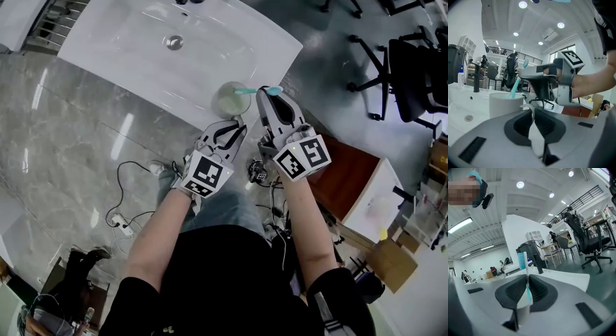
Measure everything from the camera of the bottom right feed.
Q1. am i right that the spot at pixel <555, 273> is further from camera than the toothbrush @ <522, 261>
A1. Yep

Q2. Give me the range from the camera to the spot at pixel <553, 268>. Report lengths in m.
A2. Approximately 1.365 meters.

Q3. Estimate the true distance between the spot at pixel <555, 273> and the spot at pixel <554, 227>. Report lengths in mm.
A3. 7104 millimeters

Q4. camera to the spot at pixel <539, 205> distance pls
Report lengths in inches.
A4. Approximately 200.2 inches.

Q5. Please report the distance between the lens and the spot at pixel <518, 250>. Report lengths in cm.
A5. Roughly 197.7 centimeters from the viewpoint.

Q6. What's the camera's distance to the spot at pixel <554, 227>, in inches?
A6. I'd estimate 233.0 inches.

